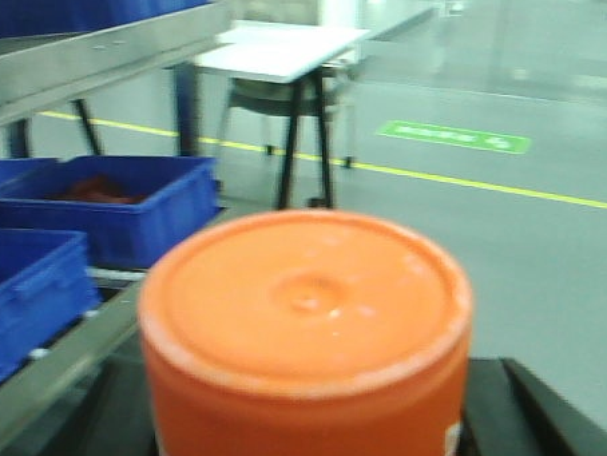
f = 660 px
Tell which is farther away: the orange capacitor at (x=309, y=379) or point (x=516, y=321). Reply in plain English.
Point (x=516, y=321) is further away.
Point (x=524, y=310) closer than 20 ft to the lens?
yes
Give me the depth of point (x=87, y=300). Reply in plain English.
Approximately 4.5 ft.
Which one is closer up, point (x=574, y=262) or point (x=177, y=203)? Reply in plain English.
I'd say point (x=177, y=203).
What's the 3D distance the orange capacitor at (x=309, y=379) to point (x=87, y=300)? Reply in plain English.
Somewhere around 4.5 ft.
